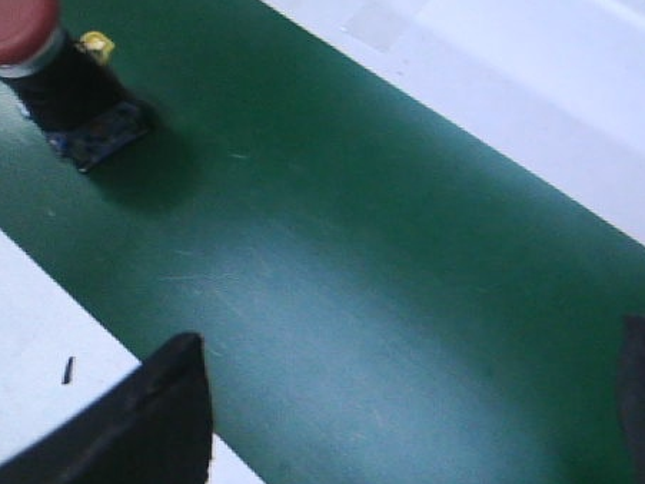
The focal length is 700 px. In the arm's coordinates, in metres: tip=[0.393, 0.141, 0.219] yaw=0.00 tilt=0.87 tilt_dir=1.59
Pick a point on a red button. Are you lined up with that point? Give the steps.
Red button: pixel (5, 13)
Spot straight below the gripper: (432, 479)
Offset right in the image ≈ -0.138 m
Offset up in the image ≈ 0.138 m
Image right, in the arm's axes = (cos(yaw), sin(yaw)) = (cos(0.00), sin(0.00)) = (1.000, 0.000)
Image up, in the arm's axes = (-sin(yaw), cos(yaw)) = (0.000, 1.000)
Move = offset right * image right + offset up * image up = -0.138 * (1.000, 0.000) + 0.138 * (0.000, 1.000) = (-0.138, 0.138) m
Target = tip + move = (0.393, 0.141) + (-0.138, 0.138) = (0.255, 0.279) m
Distance to move = sqrt((-0.138)^2 + 0.138^2) = 0.195 m
Lined up (within 0.02 m)? 0.195 >= 0.02, so no
